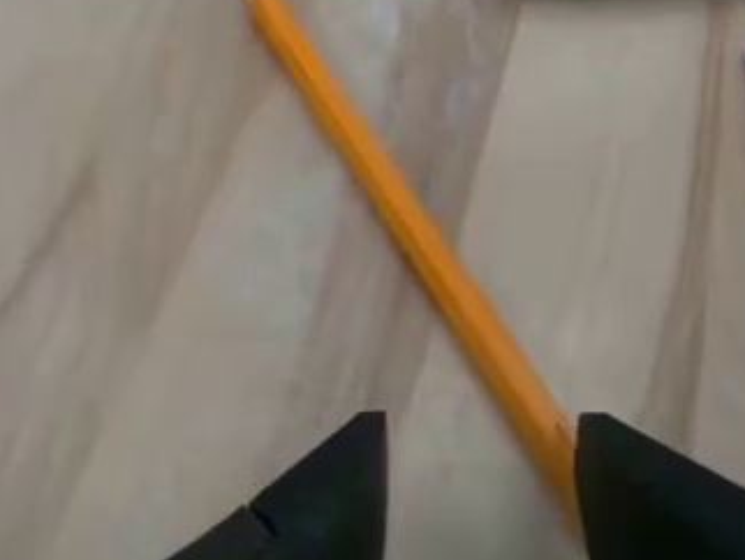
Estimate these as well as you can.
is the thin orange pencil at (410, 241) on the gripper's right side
No
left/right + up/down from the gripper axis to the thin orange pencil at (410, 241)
Left 1.0 centimetres and up 2.0 centimetres
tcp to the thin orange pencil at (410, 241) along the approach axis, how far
3.5 centimetres
